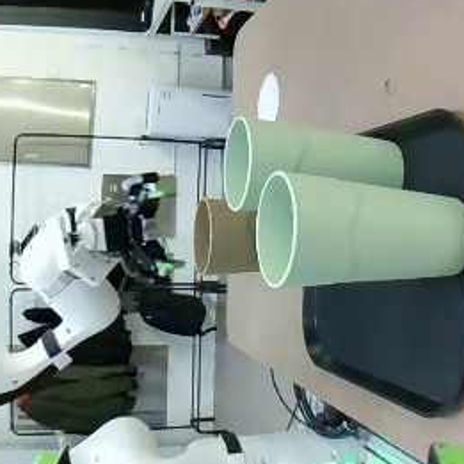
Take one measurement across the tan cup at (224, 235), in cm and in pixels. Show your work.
Actual size ≈ 7.5 cm
Edges: (223, 202), (227, 273)
Apparent size = sqrt((227 - 223)^2 + (273 - 202)^2) = 71 px
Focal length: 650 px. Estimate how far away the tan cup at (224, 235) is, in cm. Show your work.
Distance = focal length * actual size / apparent size = 650 * 7.5 / 71 = 68.7 cm
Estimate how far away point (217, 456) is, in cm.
99.6
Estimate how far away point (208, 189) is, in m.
4.447
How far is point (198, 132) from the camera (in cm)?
427.7
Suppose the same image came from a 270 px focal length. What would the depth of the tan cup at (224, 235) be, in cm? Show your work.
Distance = focal length * actual size / apparent size = 270 * 7.5 / 71 = 28.5 cm
